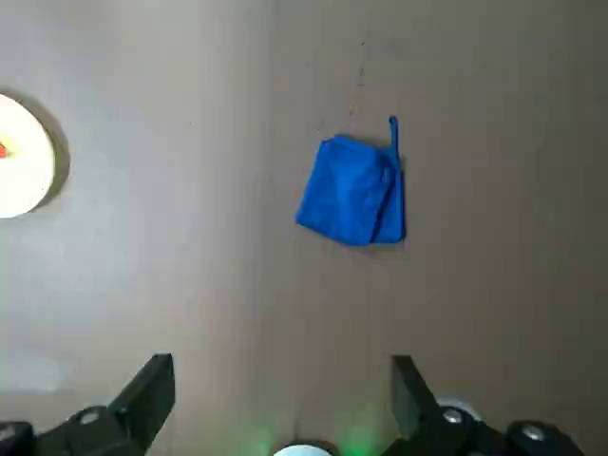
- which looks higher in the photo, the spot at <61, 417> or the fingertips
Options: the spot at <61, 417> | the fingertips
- the fingertips
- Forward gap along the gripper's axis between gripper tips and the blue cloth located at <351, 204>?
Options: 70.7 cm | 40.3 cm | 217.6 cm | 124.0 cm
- 40.3 cm
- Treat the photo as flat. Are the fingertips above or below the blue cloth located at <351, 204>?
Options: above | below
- below
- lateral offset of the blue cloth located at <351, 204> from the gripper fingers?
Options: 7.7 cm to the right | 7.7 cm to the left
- 7.7 cm to the right
